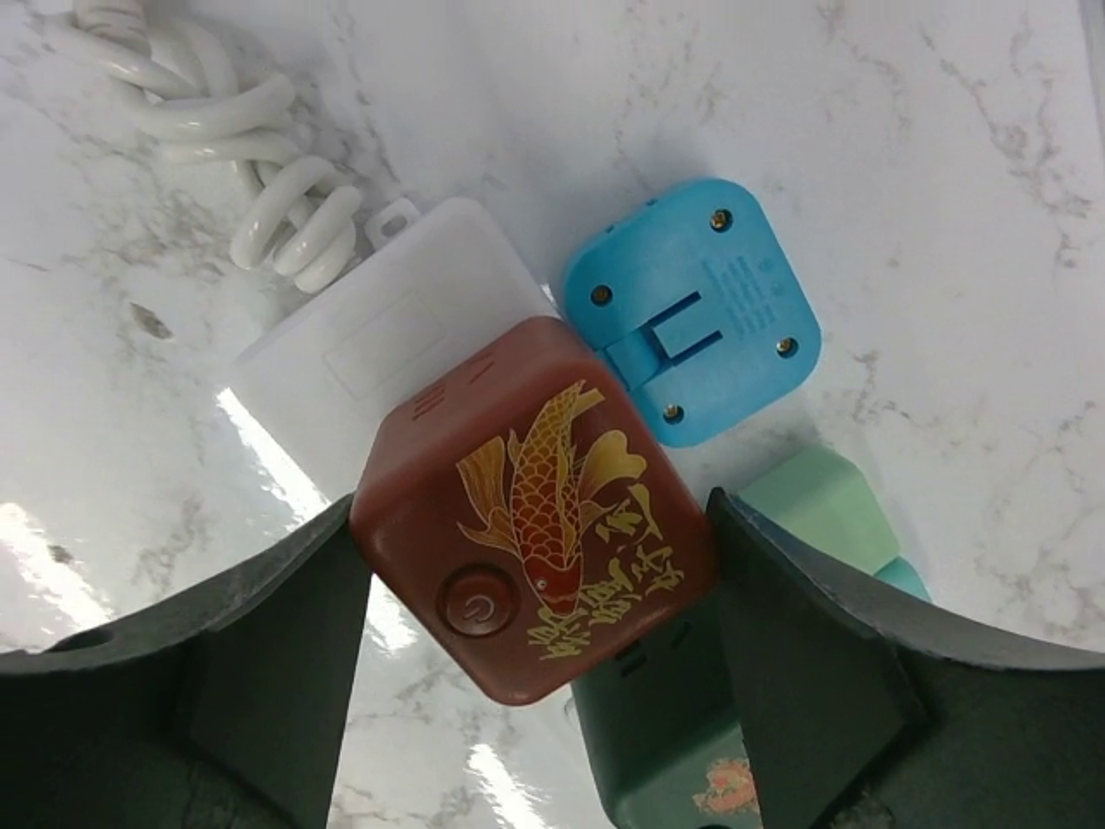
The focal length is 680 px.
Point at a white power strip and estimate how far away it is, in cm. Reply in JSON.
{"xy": [372, 337], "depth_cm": 18.8}
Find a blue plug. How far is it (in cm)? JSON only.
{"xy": [691, 311], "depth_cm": 18.1}
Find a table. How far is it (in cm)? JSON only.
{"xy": [967, 208], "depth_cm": 20.7}
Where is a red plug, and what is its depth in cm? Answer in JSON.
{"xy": [536, 518], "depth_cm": 12.7}
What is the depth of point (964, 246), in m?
0.210
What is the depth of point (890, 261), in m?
0.209
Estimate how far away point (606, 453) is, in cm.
12.6
